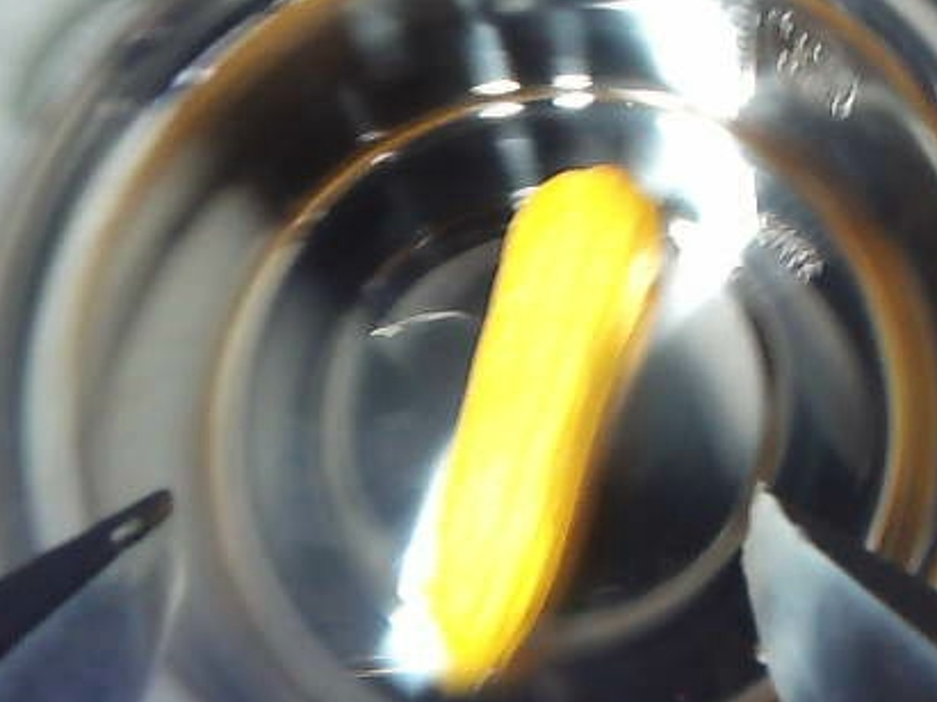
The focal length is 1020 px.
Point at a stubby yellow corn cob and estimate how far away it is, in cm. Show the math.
Position in the image: (543, 413)
Endpoints: (460, 408), (604, 453)
Span in the image = sqrt((604 - 460)**2 + (453 - 408)**2) = 151 px
Physical span ~ 3.8 cm
Depth = focal length * physical span / span in the image = 1020 * 3.8 / 151 = 25.7 cm
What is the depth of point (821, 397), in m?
0.289
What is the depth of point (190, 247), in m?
0.283
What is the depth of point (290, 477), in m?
0.311
